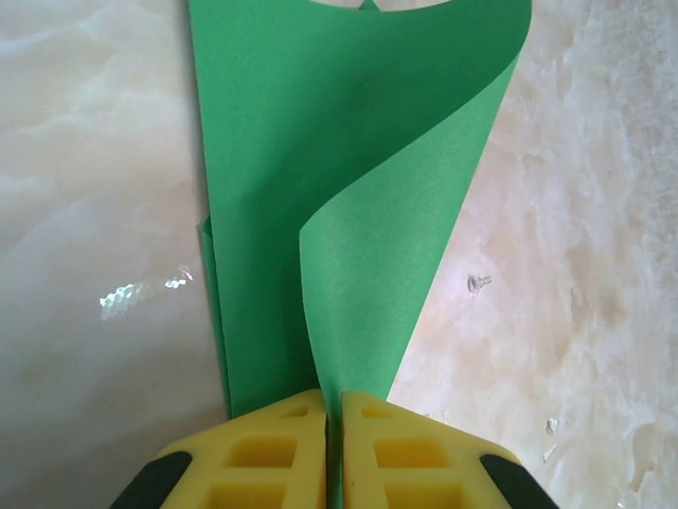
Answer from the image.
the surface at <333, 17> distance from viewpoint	10.9 centimetres
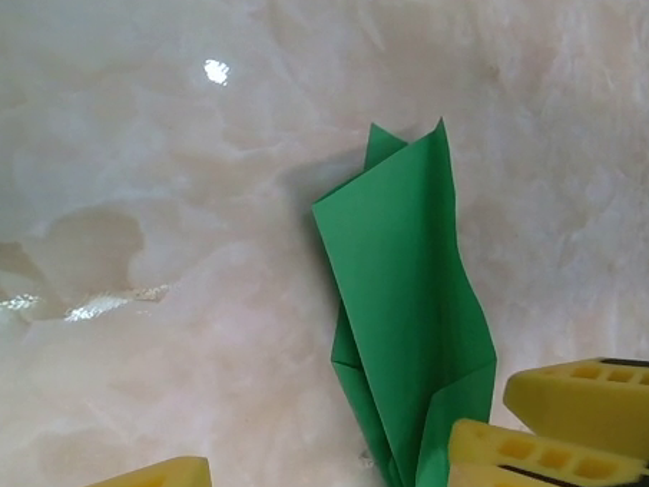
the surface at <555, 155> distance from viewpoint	32.2 centimetres
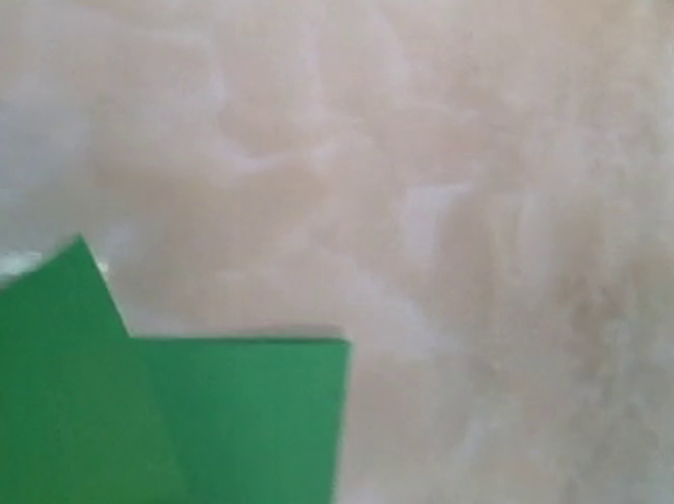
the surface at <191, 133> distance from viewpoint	9.8 centimetres
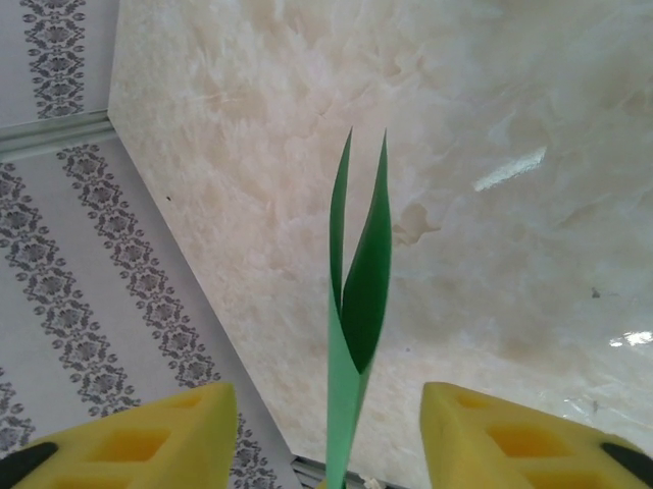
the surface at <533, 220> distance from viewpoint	23.7 centimetres
